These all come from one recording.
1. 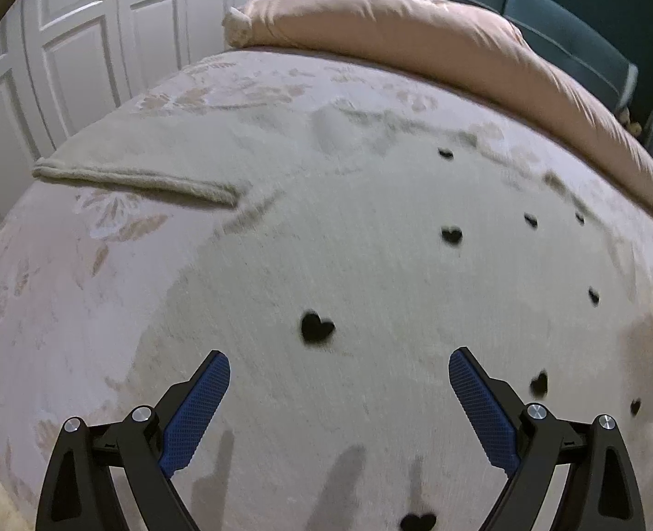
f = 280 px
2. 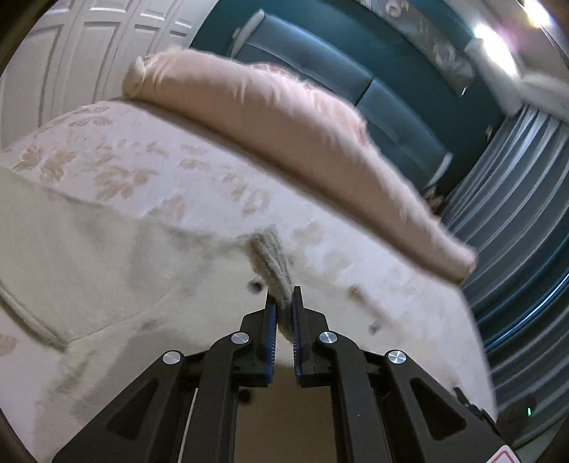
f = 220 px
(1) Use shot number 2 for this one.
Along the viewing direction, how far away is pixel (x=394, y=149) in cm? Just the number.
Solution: 149.5
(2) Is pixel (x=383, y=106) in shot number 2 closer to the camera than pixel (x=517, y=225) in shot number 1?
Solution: no
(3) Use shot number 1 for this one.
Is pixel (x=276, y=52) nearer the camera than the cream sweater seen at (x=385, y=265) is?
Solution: no
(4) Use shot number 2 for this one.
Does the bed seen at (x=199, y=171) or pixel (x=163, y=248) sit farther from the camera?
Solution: bed seen at (x=199, y=171)
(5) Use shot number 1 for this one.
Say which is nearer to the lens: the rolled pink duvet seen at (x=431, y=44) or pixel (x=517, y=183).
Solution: pixel (x=517, y=183)
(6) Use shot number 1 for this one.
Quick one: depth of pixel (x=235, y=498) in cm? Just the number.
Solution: 11.3
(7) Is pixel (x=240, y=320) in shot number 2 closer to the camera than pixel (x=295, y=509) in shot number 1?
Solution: no
